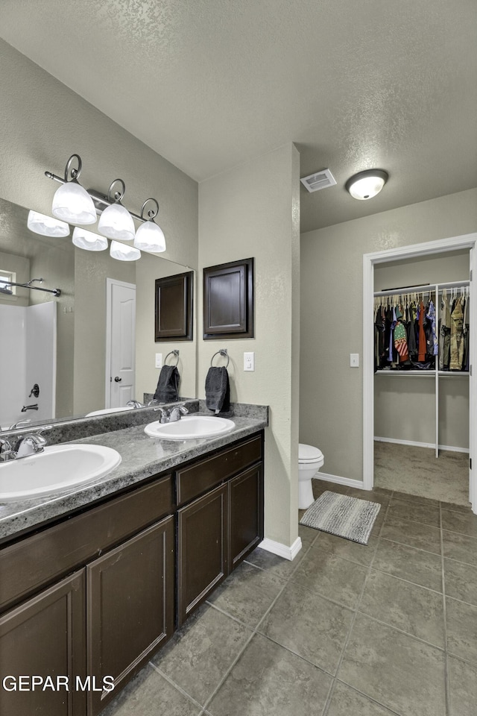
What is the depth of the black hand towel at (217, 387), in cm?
210.2
